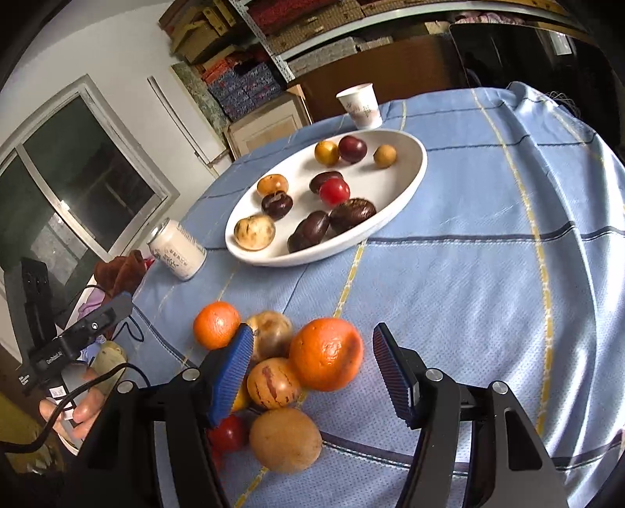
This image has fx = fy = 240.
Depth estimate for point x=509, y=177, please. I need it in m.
0.175 metres

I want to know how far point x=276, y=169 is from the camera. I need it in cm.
36.1 centimetres

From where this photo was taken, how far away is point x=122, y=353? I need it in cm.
28.7 centimetres

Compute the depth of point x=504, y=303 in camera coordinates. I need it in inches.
4.8 inches

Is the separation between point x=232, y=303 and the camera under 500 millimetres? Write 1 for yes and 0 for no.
1

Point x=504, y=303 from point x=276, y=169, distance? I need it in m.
0.352 metres

